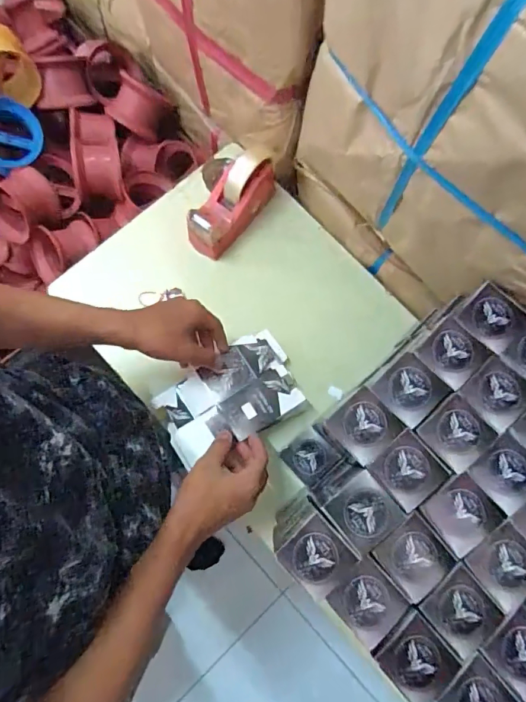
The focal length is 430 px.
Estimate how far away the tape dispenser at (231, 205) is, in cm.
65.9
